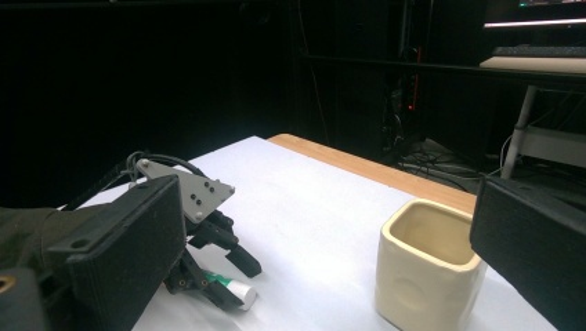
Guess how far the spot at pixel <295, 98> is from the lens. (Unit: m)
1.477 meters.

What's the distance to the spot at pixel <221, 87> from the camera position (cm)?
129.0 centimeters.

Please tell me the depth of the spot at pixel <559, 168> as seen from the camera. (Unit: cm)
173.3 centimeters.

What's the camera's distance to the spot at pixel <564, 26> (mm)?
1199 millimeters.

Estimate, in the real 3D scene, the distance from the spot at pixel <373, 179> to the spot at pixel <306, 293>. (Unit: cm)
30.8 centimeters.

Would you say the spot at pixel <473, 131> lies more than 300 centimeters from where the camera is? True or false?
False.

